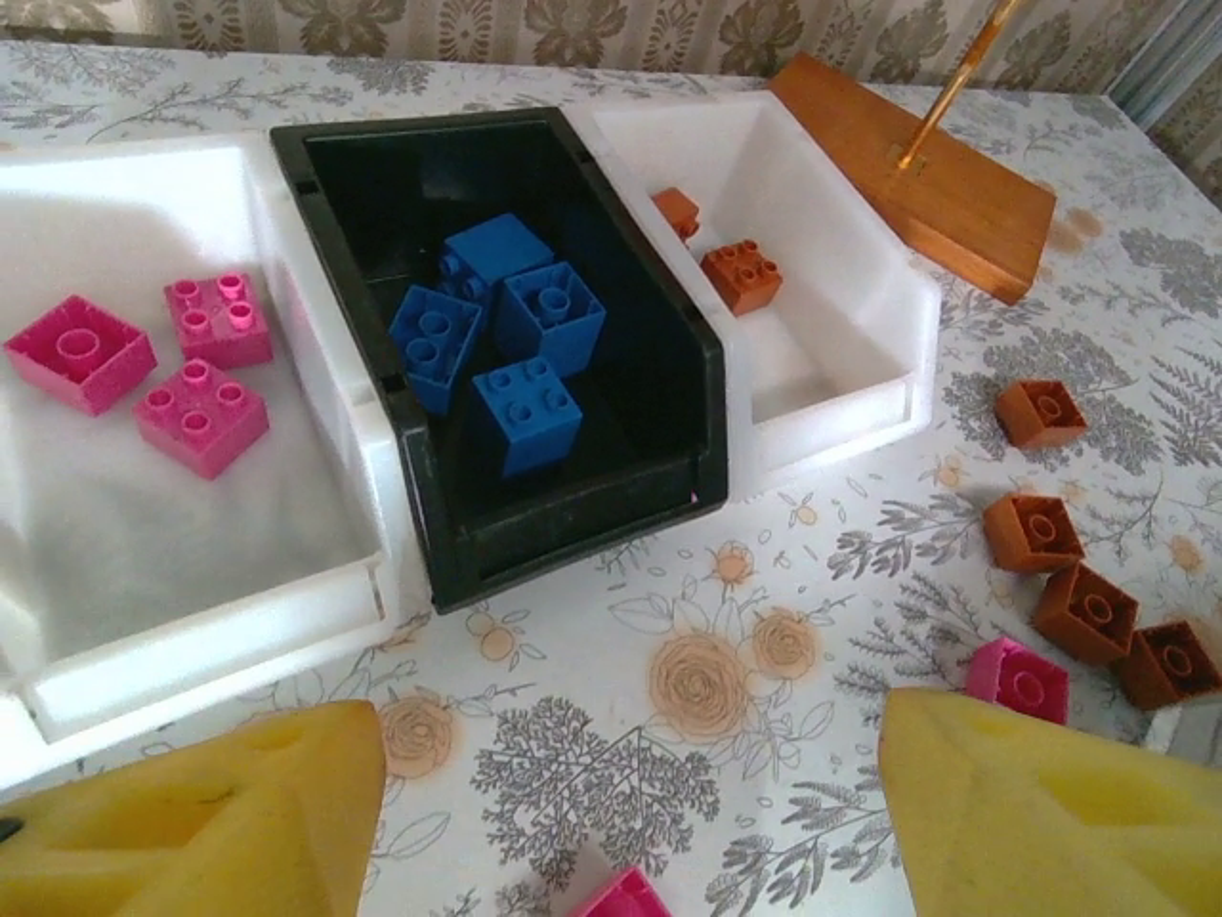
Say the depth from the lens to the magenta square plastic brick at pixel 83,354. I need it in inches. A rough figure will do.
Looks like 10in.
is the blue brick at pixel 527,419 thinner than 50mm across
Yes.
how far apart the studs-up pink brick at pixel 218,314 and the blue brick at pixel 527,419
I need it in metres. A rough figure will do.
It's about 0.13m.
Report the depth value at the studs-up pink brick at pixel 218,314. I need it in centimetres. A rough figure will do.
Estimated at 29cm.
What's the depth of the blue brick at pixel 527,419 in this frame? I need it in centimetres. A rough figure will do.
The camera is 27cm from the blue brick at pixel 527,419.
